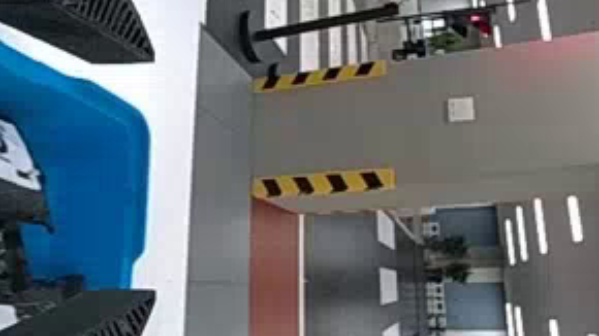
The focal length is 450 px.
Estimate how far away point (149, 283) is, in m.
0.48
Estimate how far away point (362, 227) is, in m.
5.71
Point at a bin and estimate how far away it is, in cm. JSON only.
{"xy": [85, 132], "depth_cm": 36.1}
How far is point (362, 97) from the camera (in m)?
2.47
